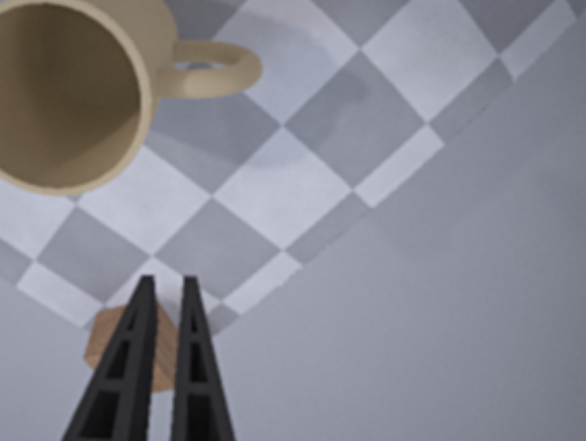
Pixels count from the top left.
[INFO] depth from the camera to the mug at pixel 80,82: 207 mm.
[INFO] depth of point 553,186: 1036 mm.
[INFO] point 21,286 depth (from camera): 275 mm.
